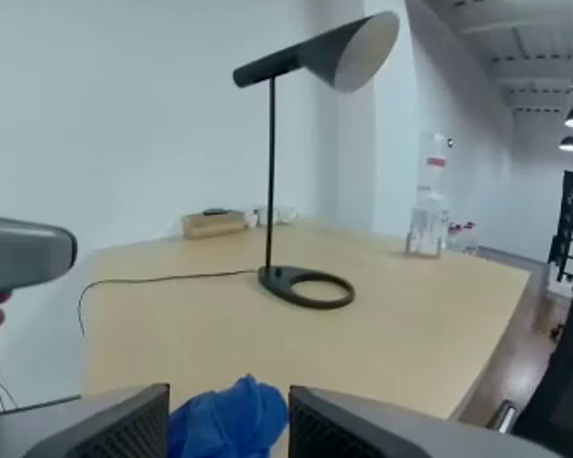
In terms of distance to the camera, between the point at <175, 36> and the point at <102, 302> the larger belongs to the point at <175, 36>.
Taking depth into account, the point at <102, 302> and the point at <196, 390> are 32 centimeters apart.
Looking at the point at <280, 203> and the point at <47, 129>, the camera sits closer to the point at <47, 129>.
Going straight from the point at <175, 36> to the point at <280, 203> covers 88 centimeters.
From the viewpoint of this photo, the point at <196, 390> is 24 centimeters away.
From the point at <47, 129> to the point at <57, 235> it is 98 centimeters.
